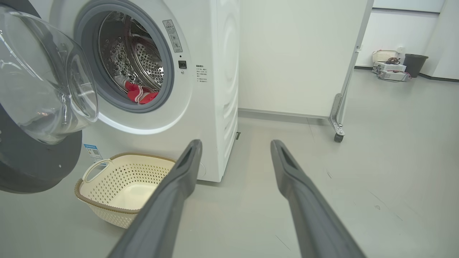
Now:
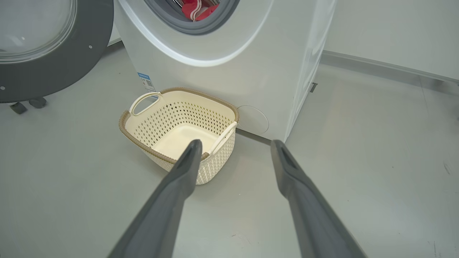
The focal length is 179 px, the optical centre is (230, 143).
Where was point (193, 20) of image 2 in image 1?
[137, 102]
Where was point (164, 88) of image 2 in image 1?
[113, 155]
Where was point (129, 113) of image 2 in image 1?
[82, 181]
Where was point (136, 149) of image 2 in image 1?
[87, 215]
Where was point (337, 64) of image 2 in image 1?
[252, 117]
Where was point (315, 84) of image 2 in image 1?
[238, 132]
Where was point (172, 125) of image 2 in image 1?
[123, 185]
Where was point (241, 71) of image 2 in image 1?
[178, 134]
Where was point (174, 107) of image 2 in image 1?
[123, 170]
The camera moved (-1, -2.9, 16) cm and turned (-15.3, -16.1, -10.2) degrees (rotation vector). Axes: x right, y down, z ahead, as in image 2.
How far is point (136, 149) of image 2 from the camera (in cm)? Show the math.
Same point in image 1: (87, 215)
Lens distortion: too large to triangulate
Estimated depth ≈ 60.0 cm
